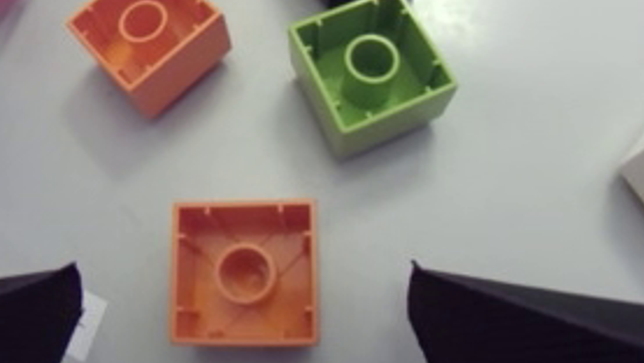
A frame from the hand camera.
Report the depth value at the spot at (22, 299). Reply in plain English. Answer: The distance from the camera to the spot at (22, 299) is 2.9in.
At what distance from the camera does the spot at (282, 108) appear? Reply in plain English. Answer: The distance between the camera and the spot at (282, 108) comes out to 5.7in.
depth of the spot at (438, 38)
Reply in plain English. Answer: The scene depth at the spot at (438, 38) is 5.9in.
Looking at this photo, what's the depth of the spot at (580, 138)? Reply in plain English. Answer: From where the picture was taken, the spot at (580, 138) is about 5.6in away.
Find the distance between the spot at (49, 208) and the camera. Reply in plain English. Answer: The distance between the camera and the spot at (49, 208) comes out to 5.3in.
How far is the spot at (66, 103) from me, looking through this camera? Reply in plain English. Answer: The scene depth at the spot at (66, 103) is 5.6in.
